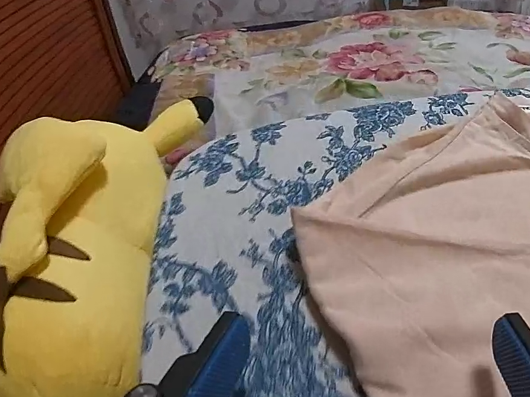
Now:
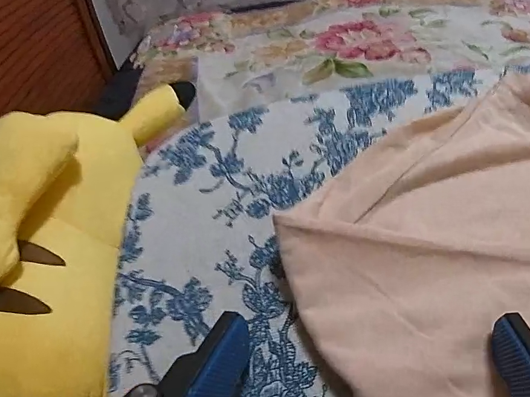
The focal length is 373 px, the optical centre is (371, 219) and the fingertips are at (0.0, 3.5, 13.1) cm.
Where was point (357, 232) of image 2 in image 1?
[360, 225]
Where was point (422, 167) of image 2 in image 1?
[415, 175]
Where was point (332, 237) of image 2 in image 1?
[339, 227]
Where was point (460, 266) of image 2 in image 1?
[443, 254]
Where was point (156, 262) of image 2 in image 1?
[188, 248]
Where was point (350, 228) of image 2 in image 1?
[354, 221]
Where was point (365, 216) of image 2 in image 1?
[367, 212]
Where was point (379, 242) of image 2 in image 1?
[377, 233]
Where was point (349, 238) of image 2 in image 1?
[353, 229]
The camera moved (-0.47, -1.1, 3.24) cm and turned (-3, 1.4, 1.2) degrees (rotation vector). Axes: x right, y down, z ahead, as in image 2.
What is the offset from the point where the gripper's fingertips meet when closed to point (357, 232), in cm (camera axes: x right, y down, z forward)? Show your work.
In image 1: (360, 225)
Lens distortion: small
Corrected for the turn = (360, 225) rotated by (3, -1.4, -1.2) degrees = (351, 206)
Shift in y = 206 - 232 = -26 px
Pixels from centre = 206 - 219 = -13 px
Depth = (focal length · move down - pixels from centre · move ahead) / shift = (373 · (-1.1) - (-13) · 3.24) / (-26) = (-410.3 - (-42.12)) / (-26) = -368.18 / (-26) = 14.2 cm
Right of the camera = (x - centre x) · depth / focal length = (357 - 371) · 14.2 / 373 = -0.5 cm
Down from the camera = (y - centre y) · depth / focal length = (232 - 219) · 14.2 / 373 = 0.5 cm
From the fingertips = (right, down, depth) - fingertips = (-0.5, 0.5, 14.2) - (0.0, 3.5, 13.1) = (-0.5, -3.0, 1.1) cm
Would the fingertips close on that exact spot? no
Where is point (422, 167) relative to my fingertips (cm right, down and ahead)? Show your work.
In image 1: (415, 175)
Lens distortion: small
Corrected for the turn = (415, 175) rotated by (3, -1.4, -1.2) degrees = (405, 154)
Shift in x = 405 - 422 = -17 px
Pixels from centre = 405 - 371 = 34 px
Depth = (focal length · move right - pixels from centre · move ahead) / shift = (373 · (-0.47) - 34 · 3.24) / (-17) = (-175.31 - 110.16) / (-17) = -285.47 / (-17) = 16.8 cm
Right of the camera = (x - centre x) · depth / focal length = (422 - 371) · 16.8 / 373 = 2.3 cm
Down from the camera = (y - centre y) · depth / focal length = (167 - 219) · 16.8 / 373 = -2.3 cm
From the fingertips = (right, down, depth) - fingertips = (2.3, -2.3, 16.8) - (0.0, 3.5, 13.1) = (2.3, -5.8, 3.7) cm
Would the fingertips close on that exact spot? no
